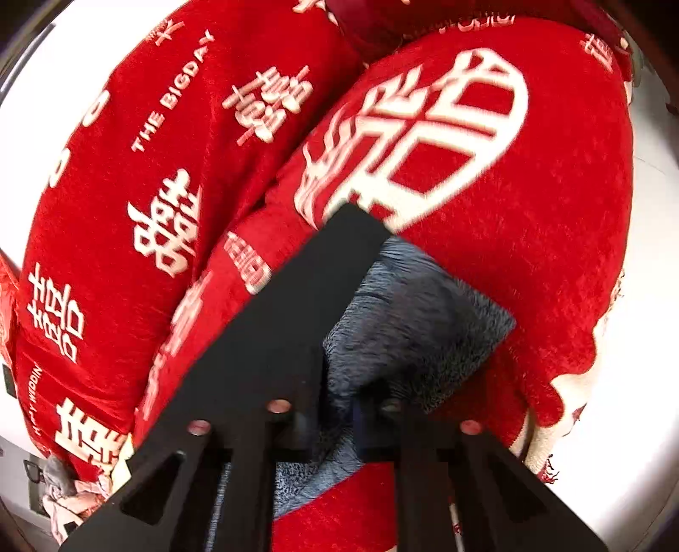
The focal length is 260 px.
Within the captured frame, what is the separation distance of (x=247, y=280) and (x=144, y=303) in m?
0.351

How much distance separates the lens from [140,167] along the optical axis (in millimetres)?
378

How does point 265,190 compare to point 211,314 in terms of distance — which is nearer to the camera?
point 211,314

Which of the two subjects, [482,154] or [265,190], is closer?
[482,154]

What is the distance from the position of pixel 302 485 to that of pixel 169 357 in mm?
388

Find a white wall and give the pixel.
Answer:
(649,339)

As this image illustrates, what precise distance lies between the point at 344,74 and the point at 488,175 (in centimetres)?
45.6

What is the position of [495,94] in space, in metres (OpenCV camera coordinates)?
(0.117, -0.141, 0.120)

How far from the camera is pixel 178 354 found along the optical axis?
331 millimetres

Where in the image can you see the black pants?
(271, 331)

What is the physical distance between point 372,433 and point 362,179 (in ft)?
0.632

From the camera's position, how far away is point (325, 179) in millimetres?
266

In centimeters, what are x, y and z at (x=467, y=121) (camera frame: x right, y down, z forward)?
(9.4, -11.8, 13.6)

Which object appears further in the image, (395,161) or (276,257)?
(276,257)

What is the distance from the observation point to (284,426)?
7.4 centimetres

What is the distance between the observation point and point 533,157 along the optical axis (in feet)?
0.325

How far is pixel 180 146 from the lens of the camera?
38.8 cm

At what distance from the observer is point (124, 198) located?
37.9 centimetres

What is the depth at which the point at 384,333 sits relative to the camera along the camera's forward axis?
4.27 inches
